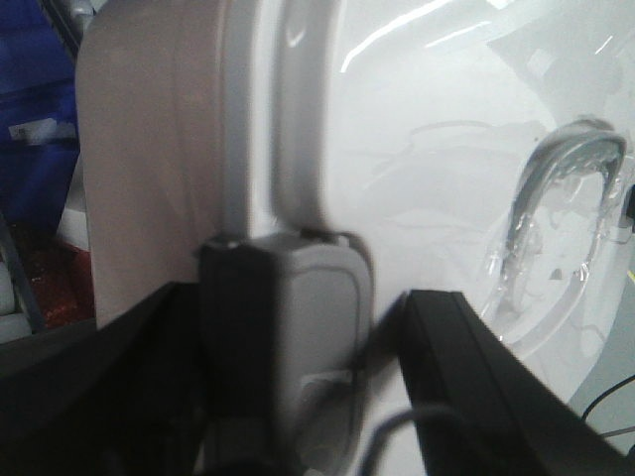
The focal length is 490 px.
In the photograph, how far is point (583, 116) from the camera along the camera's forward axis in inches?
6.02

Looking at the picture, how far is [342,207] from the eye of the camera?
0.305 ft

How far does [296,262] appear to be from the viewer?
82mm

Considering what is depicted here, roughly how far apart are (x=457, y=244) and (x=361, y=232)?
0.140ft

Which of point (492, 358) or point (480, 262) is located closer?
point (492, 358)

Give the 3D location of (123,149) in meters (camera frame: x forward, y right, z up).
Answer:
(0.109, -0.040, 0.015)

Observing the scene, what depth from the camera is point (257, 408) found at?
0.299 feet

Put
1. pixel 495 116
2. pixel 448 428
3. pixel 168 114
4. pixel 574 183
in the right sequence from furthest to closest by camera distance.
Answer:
pixel 574 183
pixel 495 116
pixel 168 114
pixel 448 428

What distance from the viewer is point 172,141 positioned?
9.7 centimetres

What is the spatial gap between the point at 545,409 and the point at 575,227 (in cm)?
13.7

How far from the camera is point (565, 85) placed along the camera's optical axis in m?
0.138

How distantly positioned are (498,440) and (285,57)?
0.066m

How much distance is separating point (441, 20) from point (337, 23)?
0.091 feet

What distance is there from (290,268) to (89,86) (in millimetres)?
68

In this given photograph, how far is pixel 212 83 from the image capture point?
0.086 metres

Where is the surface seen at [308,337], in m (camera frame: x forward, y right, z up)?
(0.088, 0.001, -0.022)

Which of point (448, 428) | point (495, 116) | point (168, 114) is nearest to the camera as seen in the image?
point (448, 428)

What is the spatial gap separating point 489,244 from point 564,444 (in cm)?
8.7

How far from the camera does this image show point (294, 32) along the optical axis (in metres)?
0.082

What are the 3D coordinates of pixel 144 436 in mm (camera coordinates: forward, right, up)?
(70, -23, -31)

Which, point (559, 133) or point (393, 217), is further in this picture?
point (559, 133)

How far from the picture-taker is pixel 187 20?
0.088 m

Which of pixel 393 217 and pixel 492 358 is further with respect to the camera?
pixel 393 217
